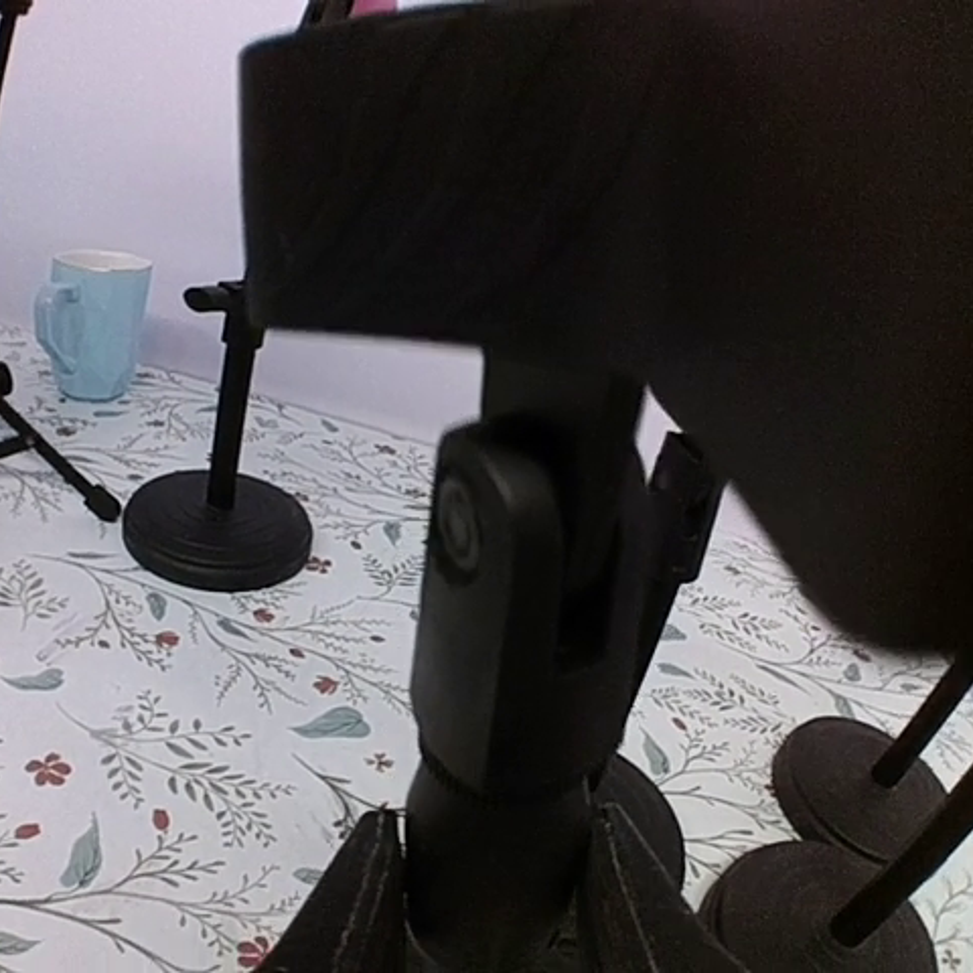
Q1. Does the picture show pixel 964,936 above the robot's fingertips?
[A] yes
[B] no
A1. B

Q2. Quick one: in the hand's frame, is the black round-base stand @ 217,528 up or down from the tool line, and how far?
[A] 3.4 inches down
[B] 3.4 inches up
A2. A

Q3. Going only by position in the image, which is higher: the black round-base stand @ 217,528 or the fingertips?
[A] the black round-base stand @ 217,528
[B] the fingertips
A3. A

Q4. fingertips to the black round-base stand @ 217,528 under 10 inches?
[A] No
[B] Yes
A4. A

